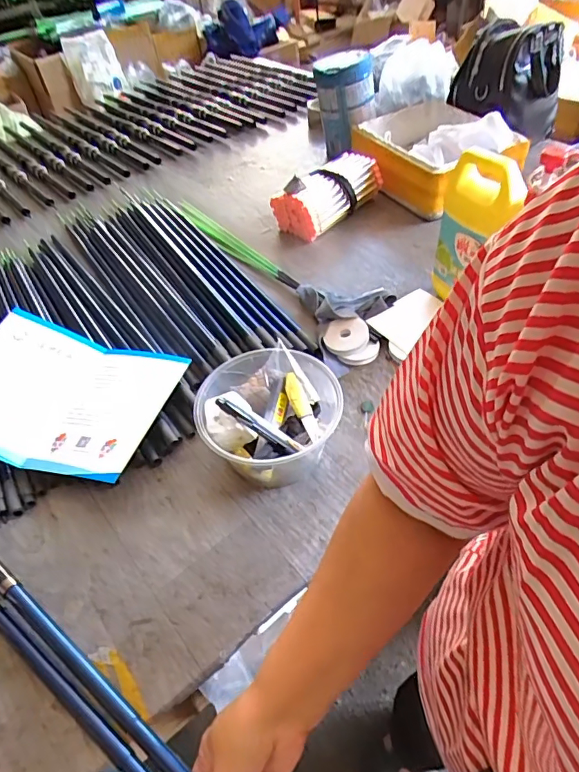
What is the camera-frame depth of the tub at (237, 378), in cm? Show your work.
Edge pixels: (193, 415), (342, 415)
Physical span across the line of sight ≈ 18.0 cm
Span in pixels = 342 - 193 = 149 px
Focal length ≈ 480 px
Depth = focal length * physical span / span in pixels = 480 * 18.0 / 149 = 58.0 cm
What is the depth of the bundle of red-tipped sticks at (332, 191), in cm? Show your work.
Edge pixels: (279, 230), (374, 159)
Physical span across the line of sight ≈ 24.3 cm
Span in pixels = sqrt((374 - 279)^2 + (230 - 159)^2) = 119 px
Depth = focal length * physical span / span in pixels = 480 * 24.3 / 119 = 98.0 cm
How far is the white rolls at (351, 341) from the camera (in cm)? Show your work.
Edge pixels: (322, 342), (379, 342)
Physical span across the line of sight ≈ 8.5 cm
Span in pixels = 379 - 322 = 57 px
Depth = focal length * physical span / span in pixels = 480 * 8.5 / 57 = 71.6 cm
